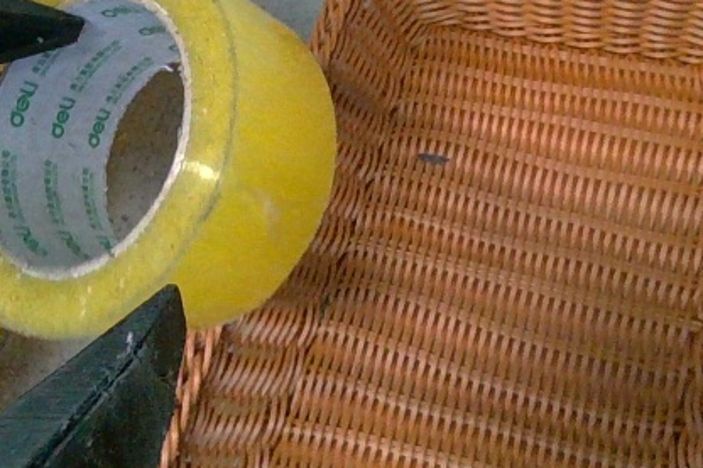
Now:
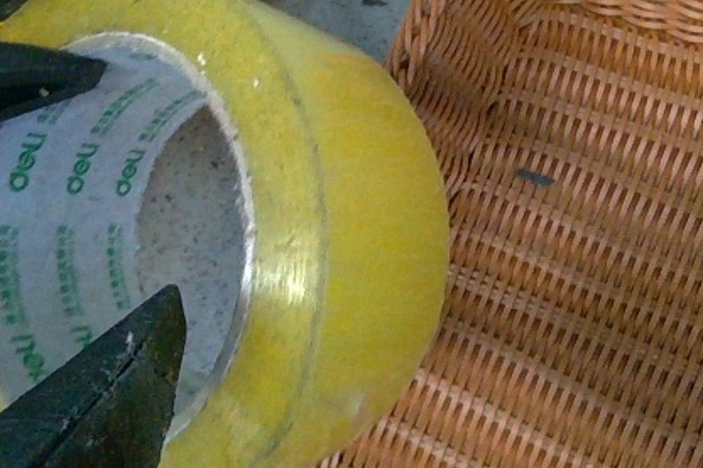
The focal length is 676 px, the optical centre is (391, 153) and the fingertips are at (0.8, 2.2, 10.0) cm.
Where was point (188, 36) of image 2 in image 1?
out of view
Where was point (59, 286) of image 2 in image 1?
[47, 203]
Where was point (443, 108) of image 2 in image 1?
[351, 107]
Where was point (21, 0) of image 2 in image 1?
out of view
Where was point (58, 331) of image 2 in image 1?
[47, 231]
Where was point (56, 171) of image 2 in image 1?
[44, 116]
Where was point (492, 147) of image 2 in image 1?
[397, 140]
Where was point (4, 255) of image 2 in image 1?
[6, 172]
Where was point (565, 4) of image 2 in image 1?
[445, 25]
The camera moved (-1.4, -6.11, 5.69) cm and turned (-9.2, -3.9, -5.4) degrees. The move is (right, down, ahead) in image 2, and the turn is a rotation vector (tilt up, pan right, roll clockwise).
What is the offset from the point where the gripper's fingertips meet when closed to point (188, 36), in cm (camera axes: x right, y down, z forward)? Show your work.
In image 1: out of view, so can't triangulate
Depth by eye ≈ 12.1 cm
Right of the camera = (x - centre x) × depth / focal length = (188 - 391) × 12.1 / 676 = -3.6 cm
Down from the camera = (y - centre y) × depth / focal length = (36 - 153) × 12.1 / 676 = -2.1 cm
From the fingertips = (right, down, depth) - fingertips = (-3.6, -2.1, 12.1) - (0.8, 2.2, 10.0) = (-4.4, -4.3, 2.1) cm
Is that point where the fingertips would close? no
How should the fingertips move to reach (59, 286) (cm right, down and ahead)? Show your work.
In image 1: (47, 203)
Lens distortion: small
Corrected for the turn = (47, 203) rotated by (9.2, 3.9, 5.4) degrees = (104, 65)
Parallax in y = 65 - 286 = -221 px
Pixels from centre = 65 - 153 = -88 px
Depth = (focal length × move down - pixels from centre × move ahead) / parallax = (676 × (-6.11) - (-88) × 5.69) / (-221) = (-4130.36 - (-500.72)) / (-221) = -3629.64 / (-221) = 16.4 cm
Right of the camera = (x - centre x) × depth / focal length = (59 - 391) × 16.4 / 676 = -8.1 cm
Down from the camera = (y - centre y) × depth / focal length = (286 - 153) × 16.4 / 676 = 3.2 cm
From the fingertips = (right, down, depth) - fingertips = (-8.1, 3.2, 16.4) - (0.8, 2.2, 10.0) = (-8.9, 1.0, 6.4) cm
Is that point where the fingertips would close? no
